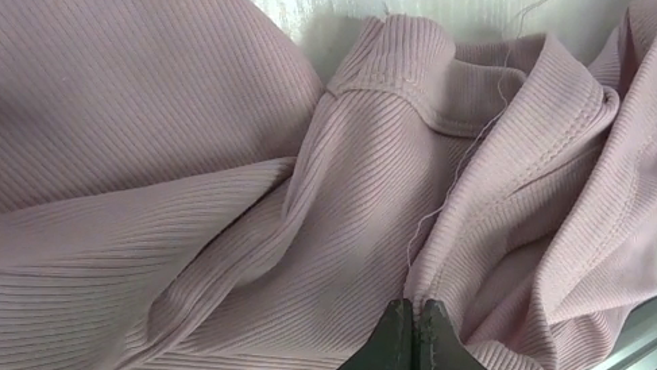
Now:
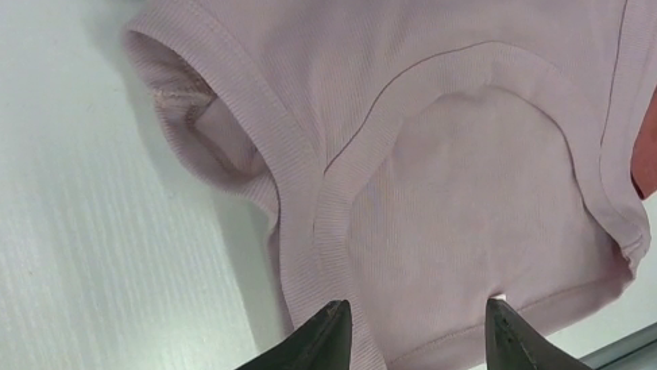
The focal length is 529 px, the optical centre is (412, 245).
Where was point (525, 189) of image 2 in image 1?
hidden
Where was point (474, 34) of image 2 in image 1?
out of view
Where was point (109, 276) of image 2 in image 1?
out of view
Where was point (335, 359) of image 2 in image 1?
on the gripper
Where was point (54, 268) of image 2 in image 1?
out of view
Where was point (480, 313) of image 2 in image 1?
hidden
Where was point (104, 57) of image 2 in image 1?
out of view
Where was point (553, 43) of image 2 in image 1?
out of view
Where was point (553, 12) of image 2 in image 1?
out of view
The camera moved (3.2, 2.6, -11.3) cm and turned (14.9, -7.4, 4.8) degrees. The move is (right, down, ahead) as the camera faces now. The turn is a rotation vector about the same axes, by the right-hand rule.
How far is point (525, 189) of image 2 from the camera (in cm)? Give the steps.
Same point in image 1: hidden, so can't triangulate
Estimated depth ≈ 34.2 cm
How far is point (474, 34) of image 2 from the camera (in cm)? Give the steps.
Same point in image 1: out of view, so can't triangulate
Estimated depth ≈ 26.9 cm
